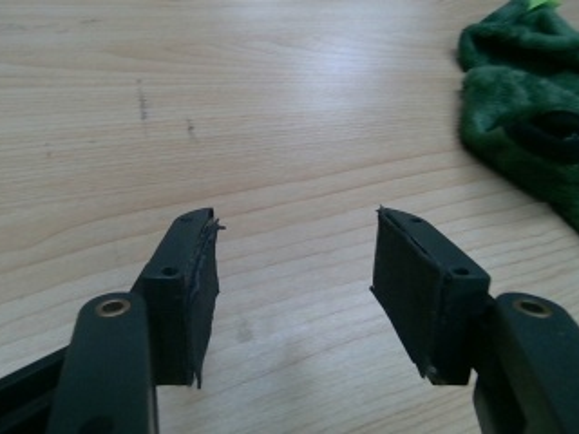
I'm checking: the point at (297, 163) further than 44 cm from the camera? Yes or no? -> No.
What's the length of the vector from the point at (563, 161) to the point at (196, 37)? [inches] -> roughly 7.7 in
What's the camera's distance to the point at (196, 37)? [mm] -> That's 224 mm.
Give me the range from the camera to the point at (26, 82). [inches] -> 7.1 in or so.
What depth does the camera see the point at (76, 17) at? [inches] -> Maybe 8.4 in.
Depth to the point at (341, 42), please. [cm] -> Roughly 25.0 cm.
